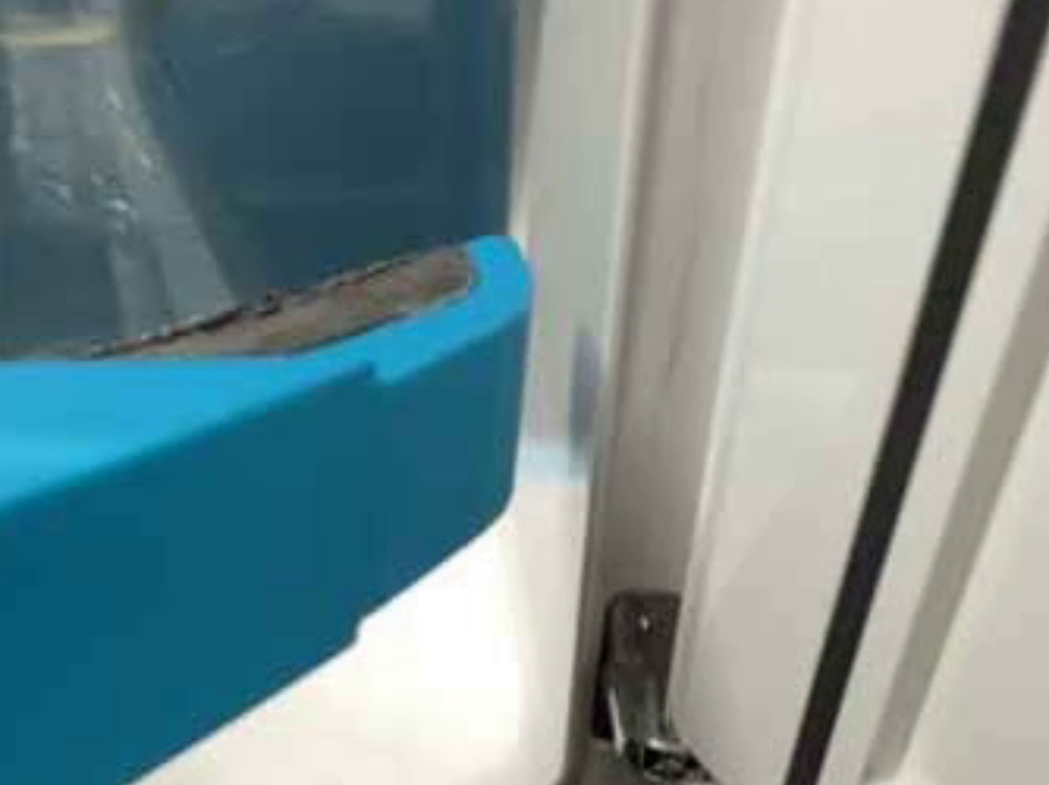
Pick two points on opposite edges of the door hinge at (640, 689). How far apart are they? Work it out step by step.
Physical size ≈ 2.8 cm
Edge pixels: (627, 595), (653, 778)
Size in pixels = √((653 - 627)² + (778 - 595)²) = 185 px
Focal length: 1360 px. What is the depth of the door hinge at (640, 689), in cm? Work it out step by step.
Depth = focal length × physical size / size in pixels = 1360 × 2.8 / 185 = 20.6 cm
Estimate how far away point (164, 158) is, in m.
0.230
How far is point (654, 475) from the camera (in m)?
0.192
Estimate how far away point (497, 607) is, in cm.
27.1
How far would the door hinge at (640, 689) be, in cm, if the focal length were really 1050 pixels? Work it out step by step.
Depth = focal length × physical size / size in pixels = 1050 × 2.8 / 185 = 15.9 cm
